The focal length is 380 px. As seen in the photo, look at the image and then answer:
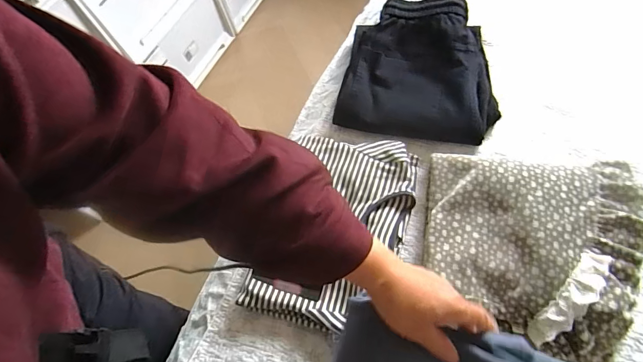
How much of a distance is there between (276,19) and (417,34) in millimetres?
1113

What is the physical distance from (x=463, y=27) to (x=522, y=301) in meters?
0.477

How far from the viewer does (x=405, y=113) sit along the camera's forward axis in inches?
25.24

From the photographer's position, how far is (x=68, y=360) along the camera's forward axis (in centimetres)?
35.7

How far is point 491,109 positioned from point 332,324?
0.434m

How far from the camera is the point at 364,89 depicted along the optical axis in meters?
0.668

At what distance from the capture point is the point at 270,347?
1.817 ft

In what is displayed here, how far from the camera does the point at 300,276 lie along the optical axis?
331mm

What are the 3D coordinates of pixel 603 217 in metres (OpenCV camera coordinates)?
(0.403, 0.051, 0.508)

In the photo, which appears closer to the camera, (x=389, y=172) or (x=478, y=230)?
(x=478, y=230)

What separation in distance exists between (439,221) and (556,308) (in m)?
0.180

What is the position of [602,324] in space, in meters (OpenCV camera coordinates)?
(0.351, 0.179, 0.453)

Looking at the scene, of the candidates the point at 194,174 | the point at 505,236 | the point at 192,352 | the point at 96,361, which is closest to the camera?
the point at 194,174

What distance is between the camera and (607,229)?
1.639ft

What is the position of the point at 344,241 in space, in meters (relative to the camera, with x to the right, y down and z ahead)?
(0.021, 0.050, 0.320)

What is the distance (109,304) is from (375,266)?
40.9cm

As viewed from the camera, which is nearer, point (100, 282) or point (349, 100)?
point (100, 282)

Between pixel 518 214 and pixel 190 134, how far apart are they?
45.7 cm

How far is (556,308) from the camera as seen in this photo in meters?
0.468

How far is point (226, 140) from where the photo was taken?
0.279m

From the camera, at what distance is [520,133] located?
638 millimetres

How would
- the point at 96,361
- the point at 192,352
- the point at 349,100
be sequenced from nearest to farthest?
the point at 96,361
the point at 192,352
the point at 349,100

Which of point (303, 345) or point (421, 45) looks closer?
point (303, 345)
